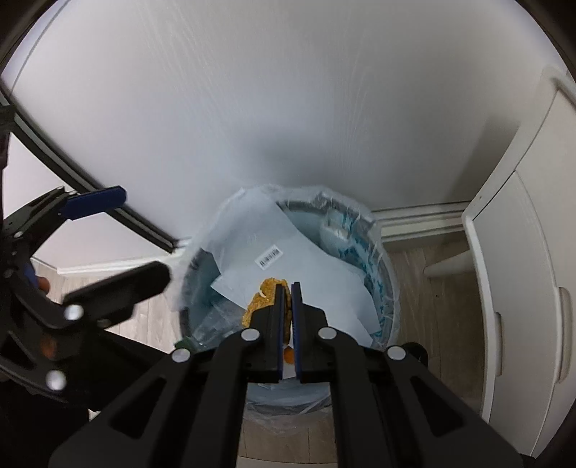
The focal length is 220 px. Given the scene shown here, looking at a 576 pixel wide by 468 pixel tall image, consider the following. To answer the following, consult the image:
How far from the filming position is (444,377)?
1.227ft

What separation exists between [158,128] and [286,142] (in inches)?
6.17

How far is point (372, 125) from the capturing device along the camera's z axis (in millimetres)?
215

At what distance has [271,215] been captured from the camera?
10.31 inches

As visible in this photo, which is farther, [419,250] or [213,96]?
[419,250]

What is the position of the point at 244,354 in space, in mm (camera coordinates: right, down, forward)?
(-15, 41, 68)

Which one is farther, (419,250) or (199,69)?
(419,250)

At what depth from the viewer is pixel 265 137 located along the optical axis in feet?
0.781

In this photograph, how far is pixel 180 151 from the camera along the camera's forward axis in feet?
0.807

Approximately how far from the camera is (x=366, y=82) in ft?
0.531

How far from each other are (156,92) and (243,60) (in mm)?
95

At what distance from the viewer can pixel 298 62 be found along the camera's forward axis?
14.7 centimetres

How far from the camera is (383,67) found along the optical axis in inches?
5.59

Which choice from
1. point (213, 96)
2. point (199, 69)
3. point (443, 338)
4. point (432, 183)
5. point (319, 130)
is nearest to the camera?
point (199, 69)

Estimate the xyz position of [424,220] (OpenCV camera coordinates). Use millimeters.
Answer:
(307, -40, 429)

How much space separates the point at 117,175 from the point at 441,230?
647mm

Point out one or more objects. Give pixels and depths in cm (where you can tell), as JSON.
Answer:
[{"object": "open trash bin", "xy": [387, 284], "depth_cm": 21.3}, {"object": "orange peel", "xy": [264, 296]}, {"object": "white bedside cabinet", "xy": [521, 270]}, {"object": "floor", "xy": [421, 288], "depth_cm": 47.2}]

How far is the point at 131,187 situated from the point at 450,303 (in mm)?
742
